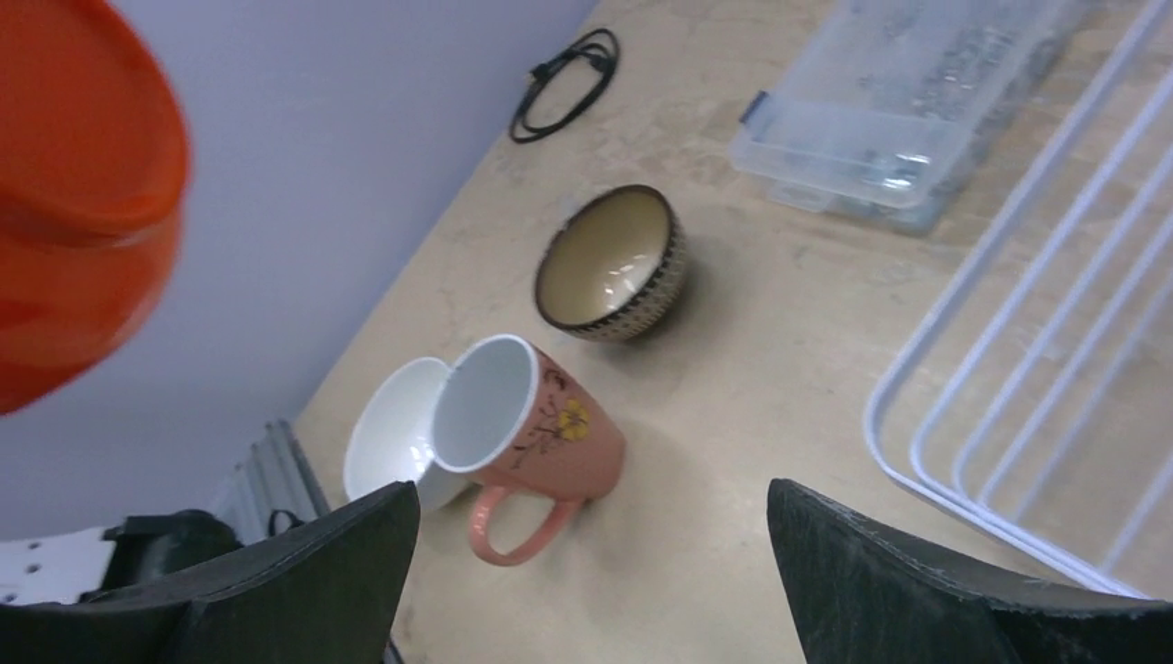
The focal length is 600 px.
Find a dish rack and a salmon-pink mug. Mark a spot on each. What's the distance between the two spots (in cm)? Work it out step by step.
Dish rack: at (1020, 415), depth ≈ 26.0 cm
Salmon-pink mug: at (527, 436), depth ≈ 30.1 cm
Gap in the image plane ≈ 22.1 cm
Depth gap = 30.1 - 26.0 = 4.1 cm
Total distance = √(gap in the image plane² + depth gap²) = √(22.1² + 4.1²) = 22.5 cm
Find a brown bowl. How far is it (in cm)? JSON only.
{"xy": [609, 282], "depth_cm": 45.0}
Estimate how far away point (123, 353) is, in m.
0.609
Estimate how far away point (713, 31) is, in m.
0.560
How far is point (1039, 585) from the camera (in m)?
0.075
